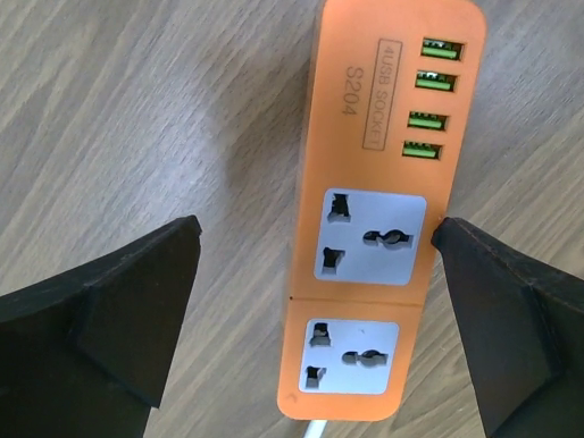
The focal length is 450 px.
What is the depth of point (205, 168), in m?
0.172
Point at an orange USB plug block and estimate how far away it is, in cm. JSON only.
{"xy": [398, 51], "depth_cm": 12.8}
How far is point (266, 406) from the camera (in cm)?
21.1
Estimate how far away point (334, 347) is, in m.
0.159
